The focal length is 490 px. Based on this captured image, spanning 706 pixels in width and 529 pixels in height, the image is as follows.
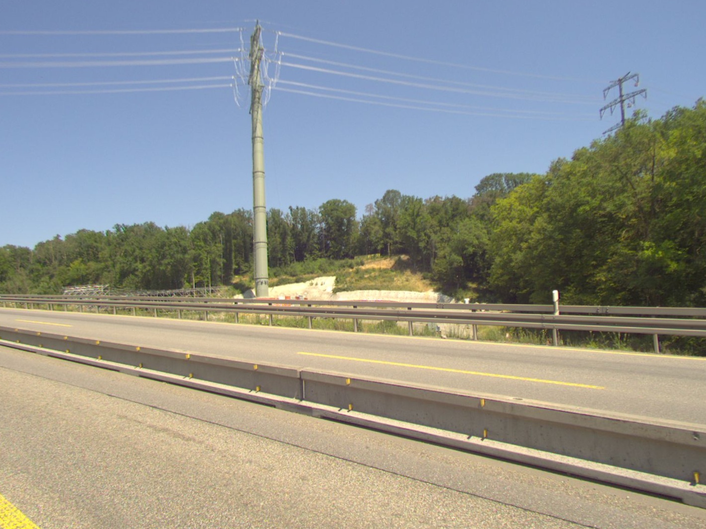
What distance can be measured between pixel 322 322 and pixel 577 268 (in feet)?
153

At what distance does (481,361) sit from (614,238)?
60.1 m

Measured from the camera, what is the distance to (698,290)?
50452mm

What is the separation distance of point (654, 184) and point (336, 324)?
51.3m

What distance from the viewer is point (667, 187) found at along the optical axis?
5455 cm

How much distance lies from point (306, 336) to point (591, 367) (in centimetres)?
753

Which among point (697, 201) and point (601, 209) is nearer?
point (697, 201)

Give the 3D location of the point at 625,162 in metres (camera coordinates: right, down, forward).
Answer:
(31.89, -11.63, 59.63)

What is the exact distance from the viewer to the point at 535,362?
29.6 feet

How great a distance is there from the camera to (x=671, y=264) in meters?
47.9

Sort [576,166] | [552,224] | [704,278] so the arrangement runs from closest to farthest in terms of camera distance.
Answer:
1. [704,278]
2. [576,166]
3. [552,224]

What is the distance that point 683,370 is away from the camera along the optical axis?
818cm

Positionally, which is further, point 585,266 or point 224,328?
point 585,266

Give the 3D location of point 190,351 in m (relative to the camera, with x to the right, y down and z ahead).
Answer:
(-3.73, 1.93, 11.14)

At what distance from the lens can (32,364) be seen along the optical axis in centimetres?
931

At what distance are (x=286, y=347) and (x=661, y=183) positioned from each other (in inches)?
1920

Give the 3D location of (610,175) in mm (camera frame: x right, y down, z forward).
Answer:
(26409, -8835, 52058)

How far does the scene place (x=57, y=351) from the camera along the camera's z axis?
33.6 feet

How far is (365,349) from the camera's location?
11.2 metres

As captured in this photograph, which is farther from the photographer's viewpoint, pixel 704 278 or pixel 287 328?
pixel 704 278

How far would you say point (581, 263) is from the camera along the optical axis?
5574 centimetres

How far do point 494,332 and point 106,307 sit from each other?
20332 mm

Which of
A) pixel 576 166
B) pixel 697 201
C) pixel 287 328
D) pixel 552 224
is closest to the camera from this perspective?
pixel 287 328
